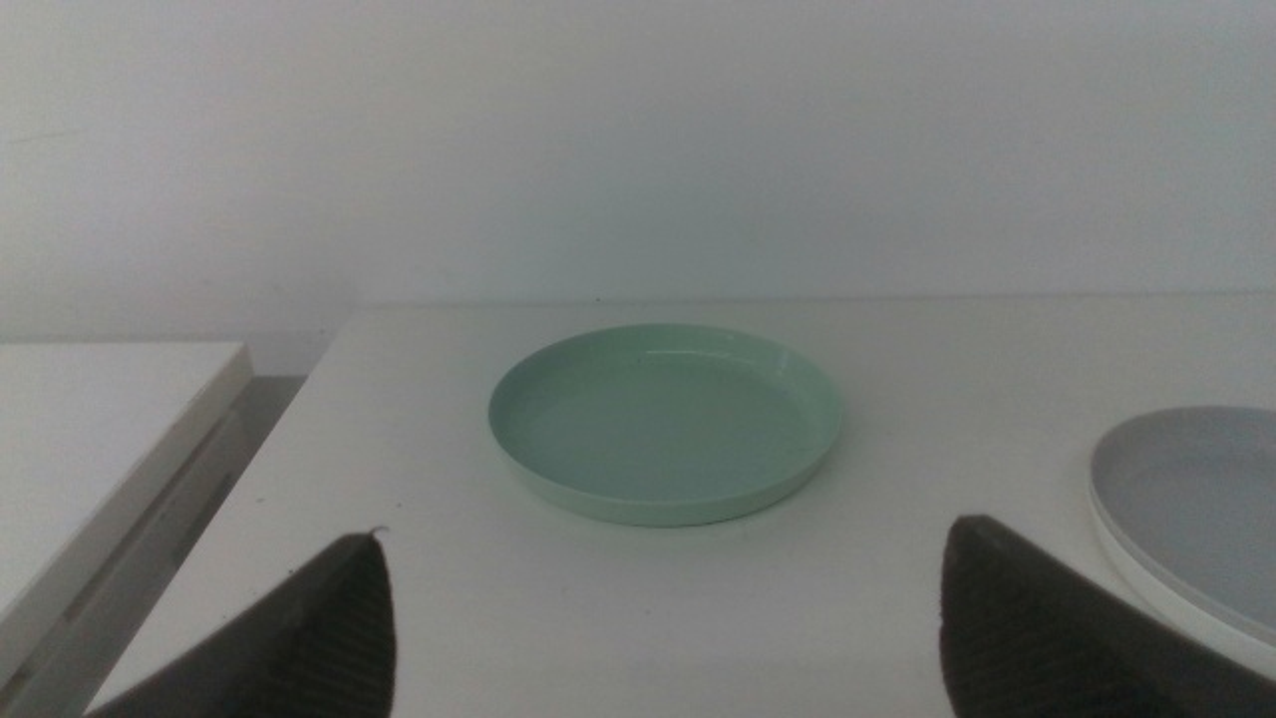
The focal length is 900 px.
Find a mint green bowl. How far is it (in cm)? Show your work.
Location: (664, 421)
Edges: (491, 425), (840, 425)
Size in the image = 840 - 491 = 349 px
Actual size ≈ 17.9 cm
Depth = focal length × actual size / size in the image = 900 × 17.9 / 349 = 46.2 cm
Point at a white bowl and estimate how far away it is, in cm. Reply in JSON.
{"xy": [1169, 585], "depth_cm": 34.1}
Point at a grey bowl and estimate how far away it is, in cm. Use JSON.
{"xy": [1207, 479], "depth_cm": 42.7}
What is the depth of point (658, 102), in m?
0.571
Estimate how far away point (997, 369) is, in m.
0.535
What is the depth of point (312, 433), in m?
0.486
